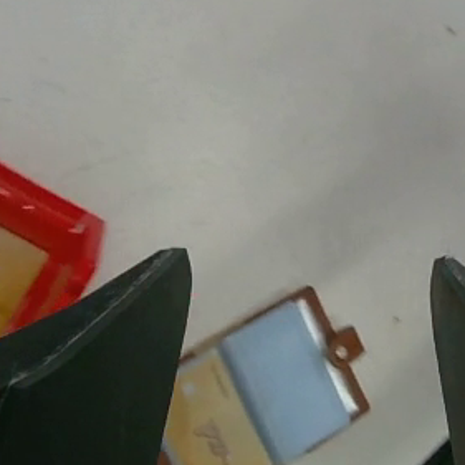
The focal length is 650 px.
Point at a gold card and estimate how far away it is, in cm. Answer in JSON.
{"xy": [212, 444], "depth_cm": 41.5}
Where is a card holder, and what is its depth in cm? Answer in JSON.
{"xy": [268, 386], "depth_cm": 44.4}
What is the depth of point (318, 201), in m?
0.523
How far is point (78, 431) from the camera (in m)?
0.087
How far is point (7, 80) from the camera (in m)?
0.405
